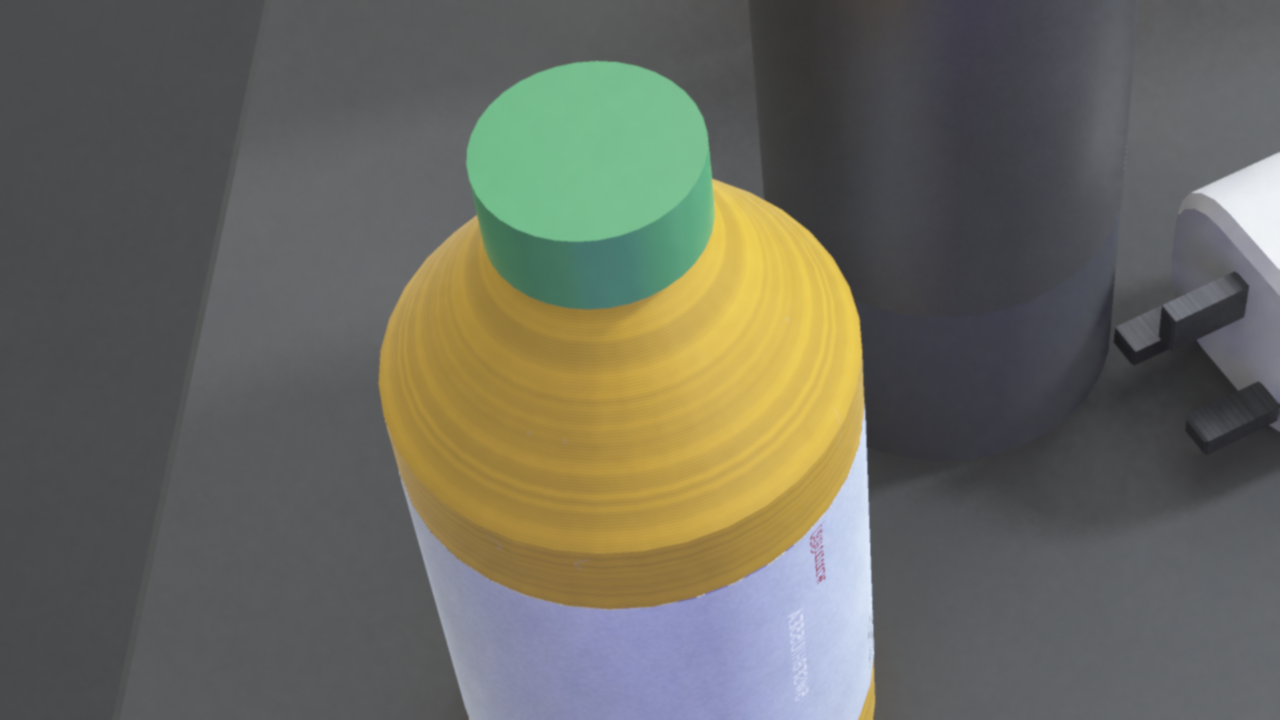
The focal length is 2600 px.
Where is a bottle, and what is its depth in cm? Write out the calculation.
Position in the image: (633, 425)
Endpoints: (382, 403), (862, 385)
Size in pixels = sqrt((862 - 382)^2 + (403 - 385)^2) = 480 px
True size: about 6.4 cm
Depth = focal length * true size / size in pixels = 2600 * 6.4 / 480 = 34.7 cm
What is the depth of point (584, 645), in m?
0.351
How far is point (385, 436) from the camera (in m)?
0.464
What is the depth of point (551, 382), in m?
0.328
